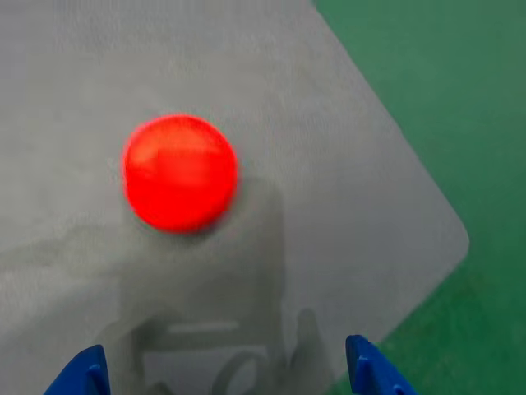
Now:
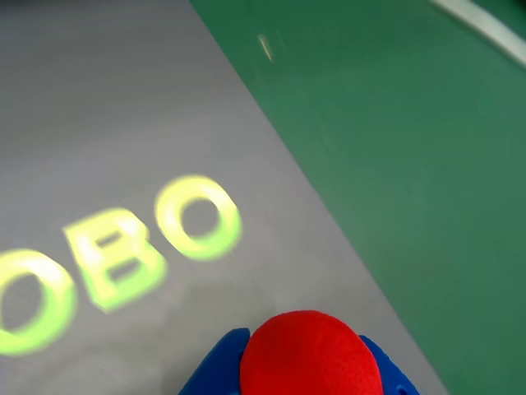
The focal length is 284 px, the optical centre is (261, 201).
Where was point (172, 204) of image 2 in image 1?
out of view
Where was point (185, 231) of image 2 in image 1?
out of view
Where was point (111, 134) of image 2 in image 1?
out of view
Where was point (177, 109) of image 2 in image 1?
out of view
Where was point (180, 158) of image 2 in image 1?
out of view
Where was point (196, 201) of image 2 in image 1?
out of view
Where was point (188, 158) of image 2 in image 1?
out of view
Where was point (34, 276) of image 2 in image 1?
out of view
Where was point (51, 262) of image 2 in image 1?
out of view
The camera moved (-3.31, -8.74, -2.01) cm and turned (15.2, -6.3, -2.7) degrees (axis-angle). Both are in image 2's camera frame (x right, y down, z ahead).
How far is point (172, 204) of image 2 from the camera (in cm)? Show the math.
Match in image 1: out of view, so can't triangulate
Estimated depth ≈ 13.6 cm
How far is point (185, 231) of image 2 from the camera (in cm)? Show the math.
Match in image 1: out of view, so can't triangulate
Estimated depth ≈ 13.3 cm
